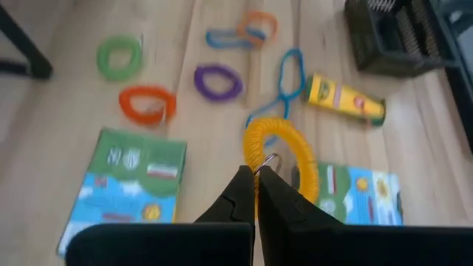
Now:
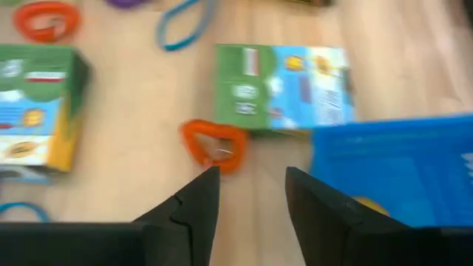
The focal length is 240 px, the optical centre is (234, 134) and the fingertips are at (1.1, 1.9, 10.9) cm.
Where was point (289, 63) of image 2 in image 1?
[360, 185]
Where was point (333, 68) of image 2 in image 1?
[390, 192]
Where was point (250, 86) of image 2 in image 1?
[331, 202]
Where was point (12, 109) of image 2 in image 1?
[132, 202]
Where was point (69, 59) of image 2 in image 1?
[181, 155]
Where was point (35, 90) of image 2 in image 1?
[154, 185]
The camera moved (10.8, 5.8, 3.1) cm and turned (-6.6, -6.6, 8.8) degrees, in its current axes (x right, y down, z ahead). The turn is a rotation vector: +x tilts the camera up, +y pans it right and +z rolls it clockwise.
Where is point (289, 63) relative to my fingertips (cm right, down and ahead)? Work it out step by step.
Same point in image 1: (360, 185)
Lens distortion: small
Without the rotation = (360, 185) rotated by (6.6, 6.6, -8.8) degrees = (400, 136)
Disparity in x = 400 - 289 = 111 px
Pixels from centre = 400 - 234 = 166 px
Depth = (focal length * move right - pixels from centre * move ahead) / disparity = (240 * 10.8 - 166 * 3.1) / 111 = (2592 - 514.6) / 111 = 2077.4 / 111 = 18.7 cm
Right of the camera = (x - centre x) * depth / focal length = (289 - 234) * 18.7 / 240 = 4.3 cm
Down from the camera = (y - centre y) * depth / focal length = (63 - 134) * 18.7 / 240 = -5.5 cm
From the fingertips = (right, down, depth) - fingertips = (4.3, -5.5, 18.7) - (1.1, 1.9, 10.9) = (3.2, -7.4, 7.8) cm
Between the fingers? no
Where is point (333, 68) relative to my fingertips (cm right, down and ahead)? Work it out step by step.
Same point in image 1: (390, 192)
Lens distortion: small
Without the rotation = (390, 192) rotated by (6.6, 6.6, -8.8) degrees = (435, 139)
Disparity in x = 435 - 333 = 102 px
Pixels from centre = 435 - 234 = 201 px
Depth = (focal length * move right - pixels from centre * move ahead) / disparity = (240 * 10.8 - 201 * 3.1) / 102 = (2592 - 623.1) / 102 = 1968.9 / 102 = 19.3 cm
Right of the camera = (x - centre x) * depth / focal length = (333 - 234) * 19.3 / 240 = 8.0 cm
Down from the camera = (y - centre y) * depth / focal length = (68 - 134) * 19.3 / 240 = -5.3 cm
From the fingertips = (right, down, depth) - fingertips = (8.0, -5.3, 19.3) - (1.1, 1.9, 10.9) = (6.9, -7.2, 8.4) cm
Between the fingers? no
